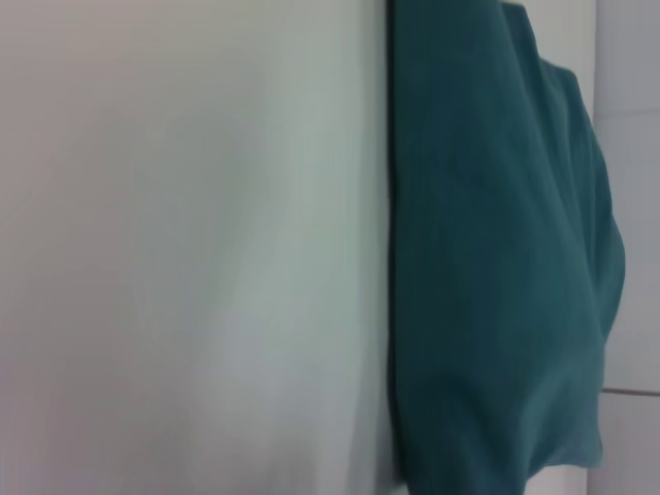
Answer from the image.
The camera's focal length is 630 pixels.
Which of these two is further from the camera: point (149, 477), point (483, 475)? point (483, 475)
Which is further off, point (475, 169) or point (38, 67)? point (475, 169)
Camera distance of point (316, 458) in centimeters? 18cm
